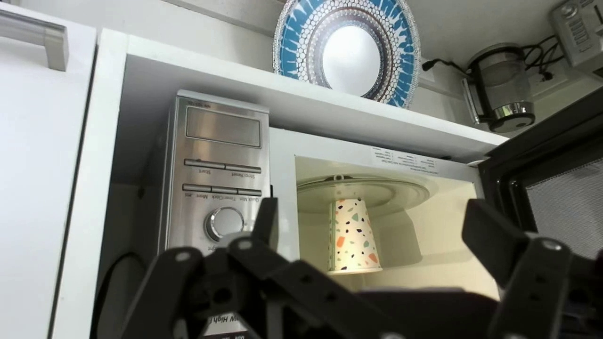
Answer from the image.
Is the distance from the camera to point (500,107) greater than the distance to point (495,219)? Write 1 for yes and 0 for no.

1

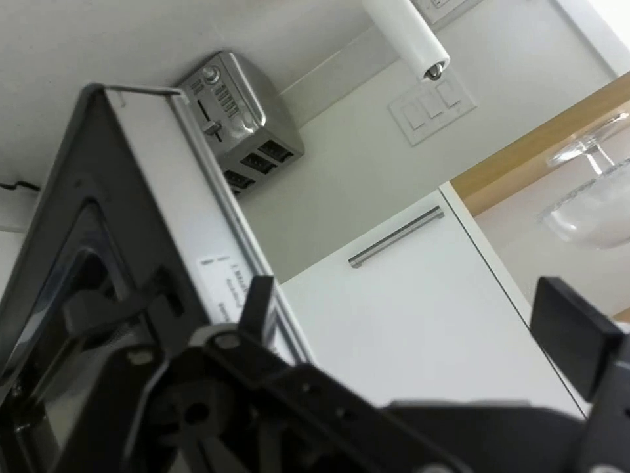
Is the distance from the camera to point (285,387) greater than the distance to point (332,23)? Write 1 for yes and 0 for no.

0

